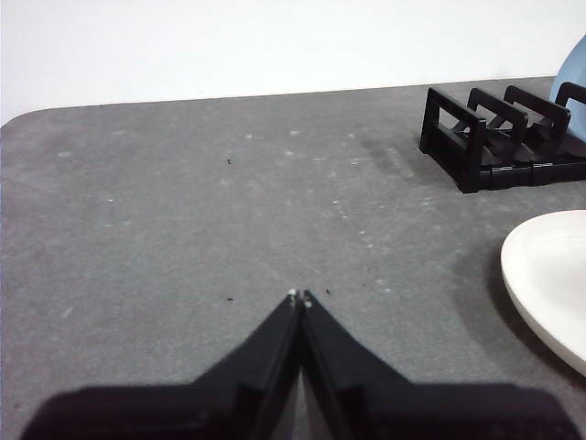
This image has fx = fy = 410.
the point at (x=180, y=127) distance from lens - 24 inches
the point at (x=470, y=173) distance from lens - 17 inches
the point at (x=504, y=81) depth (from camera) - 31 inches
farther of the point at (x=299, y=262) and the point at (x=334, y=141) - The point at (x=334, y=141)
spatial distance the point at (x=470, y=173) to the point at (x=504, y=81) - 18 inches
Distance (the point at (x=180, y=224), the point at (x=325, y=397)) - 13 inches
